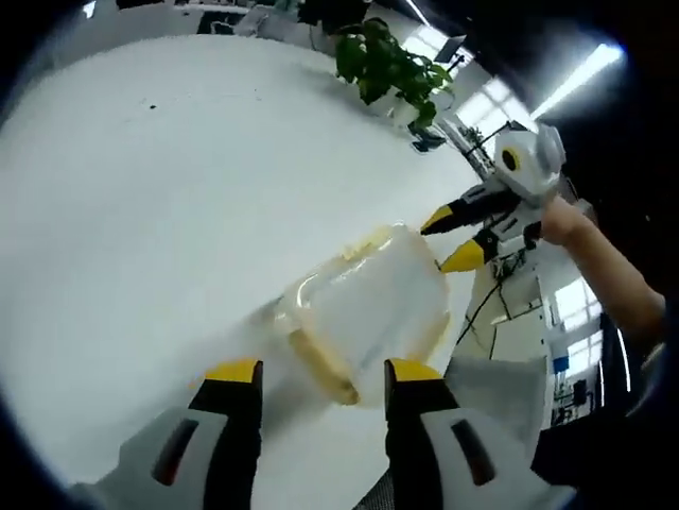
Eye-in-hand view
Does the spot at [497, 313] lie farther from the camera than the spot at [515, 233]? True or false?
true
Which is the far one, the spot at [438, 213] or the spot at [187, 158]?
the spot at [438, 213]
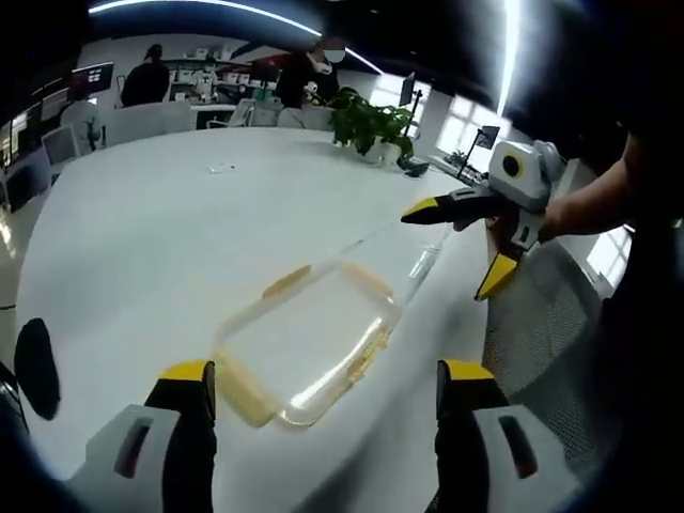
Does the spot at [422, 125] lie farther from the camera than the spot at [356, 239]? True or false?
true
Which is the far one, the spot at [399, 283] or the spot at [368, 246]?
the spot at [368, 246]
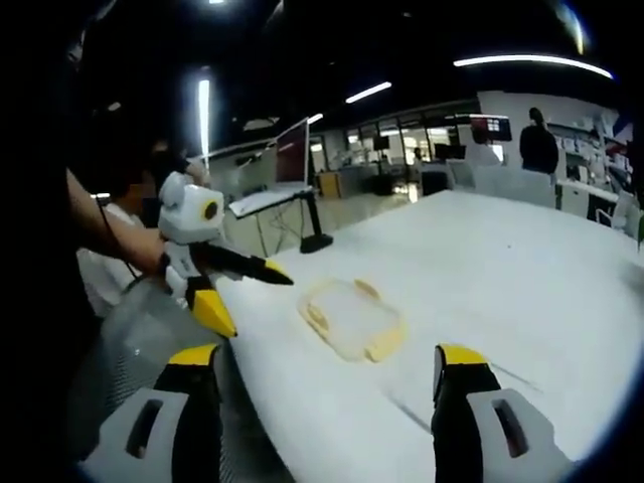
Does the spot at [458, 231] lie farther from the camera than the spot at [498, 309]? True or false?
true
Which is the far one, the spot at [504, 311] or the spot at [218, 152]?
the spot at [218, 152]
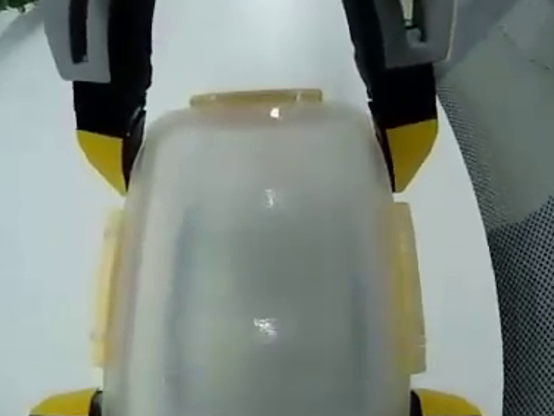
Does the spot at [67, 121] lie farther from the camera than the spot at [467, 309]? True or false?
true
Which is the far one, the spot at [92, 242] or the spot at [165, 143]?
the spot at [92, 242]
